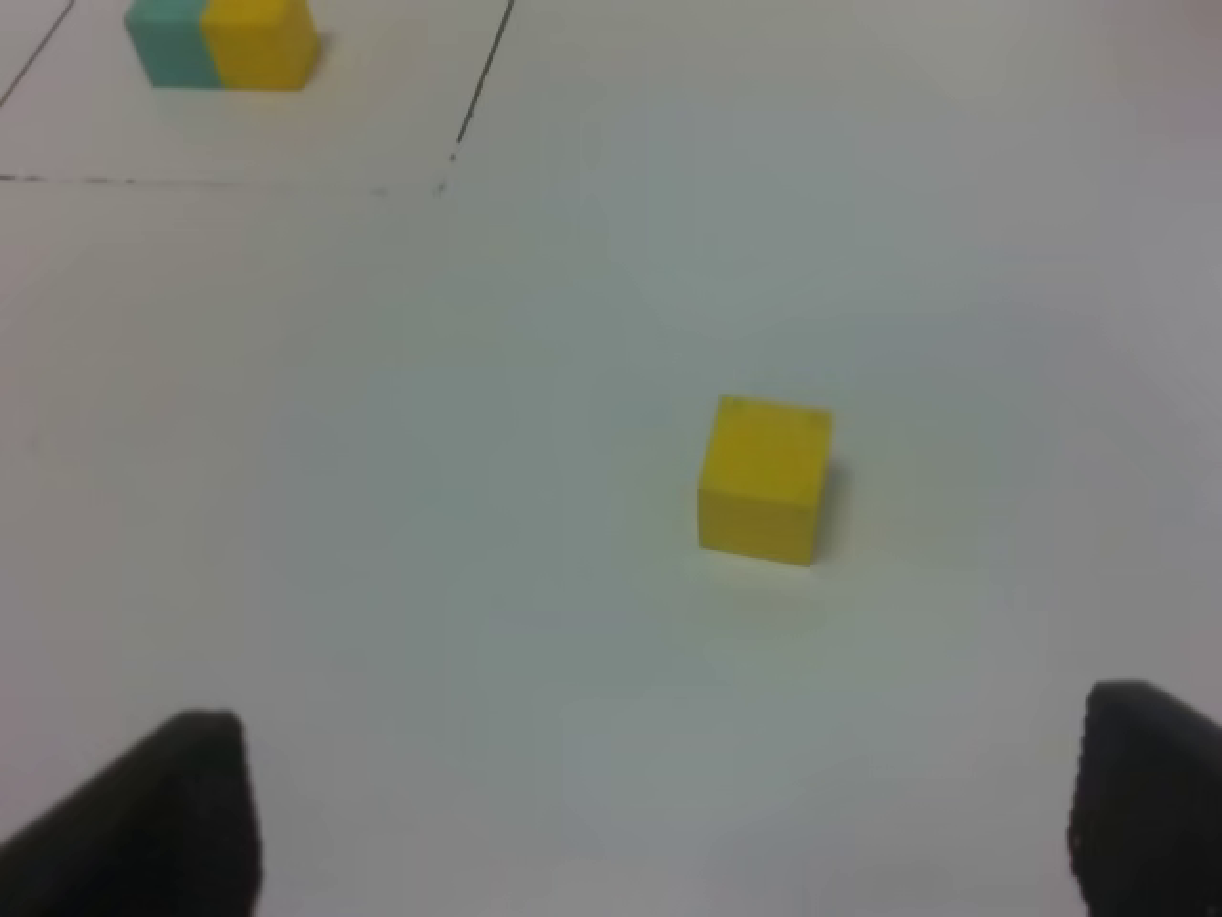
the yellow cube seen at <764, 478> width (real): 40 millimetres
